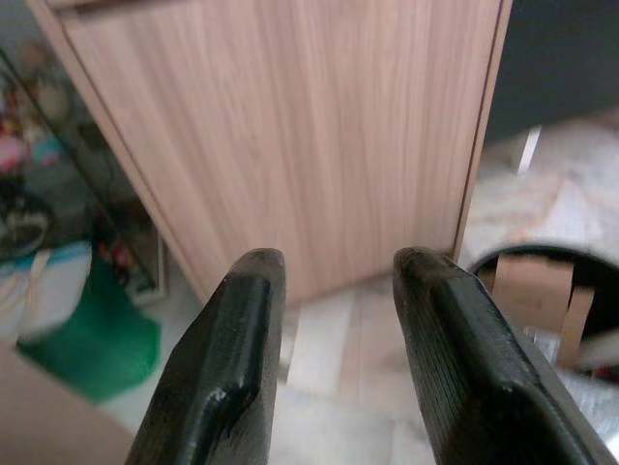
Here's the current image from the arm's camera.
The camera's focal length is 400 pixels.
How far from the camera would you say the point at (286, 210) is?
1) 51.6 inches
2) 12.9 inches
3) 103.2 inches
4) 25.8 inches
4)
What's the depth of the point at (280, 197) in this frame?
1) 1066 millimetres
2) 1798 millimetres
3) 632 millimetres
3)
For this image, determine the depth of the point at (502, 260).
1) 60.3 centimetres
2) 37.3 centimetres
1)
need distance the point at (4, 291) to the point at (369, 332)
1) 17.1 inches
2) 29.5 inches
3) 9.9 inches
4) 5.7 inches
2)
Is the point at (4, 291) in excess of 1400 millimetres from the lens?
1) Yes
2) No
2)
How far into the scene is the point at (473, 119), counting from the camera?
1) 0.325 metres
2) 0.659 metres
2)
